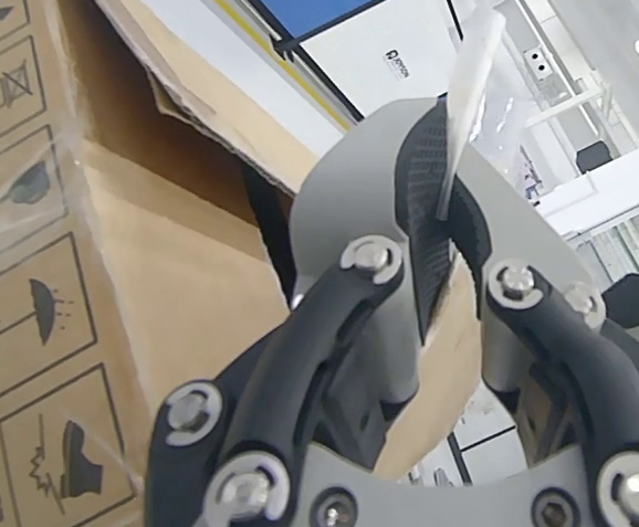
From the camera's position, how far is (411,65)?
3.625m

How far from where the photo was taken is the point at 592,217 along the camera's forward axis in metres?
6.973

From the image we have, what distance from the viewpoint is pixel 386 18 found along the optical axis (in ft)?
10.200

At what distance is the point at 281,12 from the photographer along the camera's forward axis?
9.549 ft

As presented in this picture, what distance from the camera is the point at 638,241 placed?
8825 mm

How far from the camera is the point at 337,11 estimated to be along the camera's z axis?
299.3 cm

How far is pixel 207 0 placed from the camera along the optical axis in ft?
7.992

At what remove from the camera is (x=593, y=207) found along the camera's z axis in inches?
275.08
